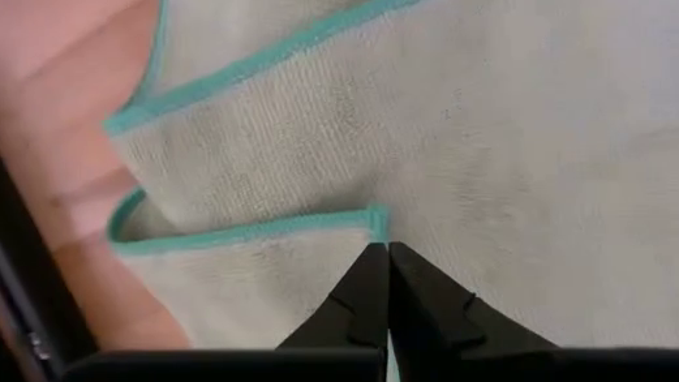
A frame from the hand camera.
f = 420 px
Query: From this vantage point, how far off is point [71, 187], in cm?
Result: 19.3 cm
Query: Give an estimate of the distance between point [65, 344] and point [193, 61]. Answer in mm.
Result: 146 mm
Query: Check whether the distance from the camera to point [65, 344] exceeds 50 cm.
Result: no
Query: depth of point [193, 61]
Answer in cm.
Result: 16.0 cm
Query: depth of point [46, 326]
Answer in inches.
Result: 7.5 in
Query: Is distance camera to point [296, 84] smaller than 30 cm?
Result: yes
